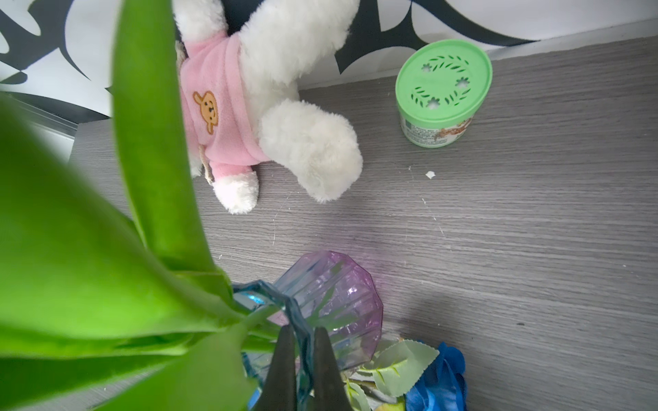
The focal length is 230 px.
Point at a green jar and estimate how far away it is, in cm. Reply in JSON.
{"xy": [443, 89], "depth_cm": 18.0}
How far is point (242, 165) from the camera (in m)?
0.267
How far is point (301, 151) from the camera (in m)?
0.194
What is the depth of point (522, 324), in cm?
17.6
